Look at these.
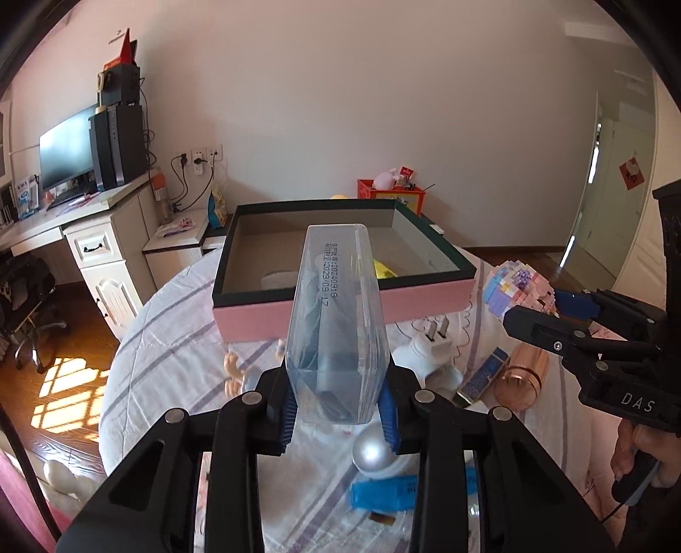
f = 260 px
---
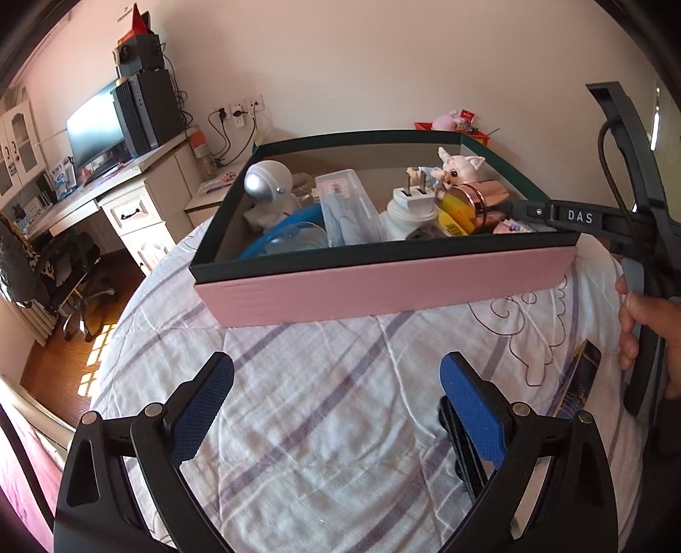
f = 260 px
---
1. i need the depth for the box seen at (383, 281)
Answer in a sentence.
The picture puts the box seen at (383, 281) at a depth of 15.2 cm.
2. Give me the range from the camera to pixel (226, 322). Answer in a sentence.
The estimated depth of pixel (226, 322) from the camera is 17.5 cm.
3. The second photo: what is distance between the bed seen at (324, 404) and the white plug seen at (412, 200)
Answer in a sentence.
Measured point to point, the bed seen at (324, 404) and the white plug seen at (412, 200) are 13.8 cm apart.
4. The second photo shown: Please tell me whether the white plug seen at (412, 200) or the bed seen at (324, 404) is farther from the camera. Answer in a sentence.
In terms of distance to the camera, between the white plug seen at (412, 200) and the bed seen at (324, 404) the larger belongs to the white plug.
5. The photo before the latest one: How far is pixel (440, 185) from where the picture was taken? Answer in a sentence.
The z-distance from the camera to pixel (440, 185) is 154.3 cm.
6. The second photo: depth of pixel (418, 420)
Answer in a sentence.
The z-distance from the camera to pixel (418, 420) is 12.2 cm.
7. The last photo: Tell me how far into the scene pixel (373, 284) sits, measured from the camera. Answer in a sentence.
From the lens, pixel (373, 284) is about 15.4 cm away.
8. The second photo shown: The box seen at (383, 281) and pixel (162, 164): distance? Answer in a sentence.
In the real scene, the box seen at (383, 281) and pixel (162, 164) are separated by 108.5 cm, point to point.
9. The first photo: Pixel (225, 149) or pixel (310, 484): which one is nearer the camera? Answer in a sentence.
Of pixel (225, 149) and pixel (310, 484), nearest the camera position is pixel (310, 484).
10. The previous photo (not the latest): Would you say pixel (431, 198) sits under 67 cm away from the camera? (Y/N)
N
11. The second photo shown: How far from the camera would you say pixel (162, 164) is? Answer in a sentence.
Along the camera's viewing axis, pixel (162, 164) is 81.2 cm out.
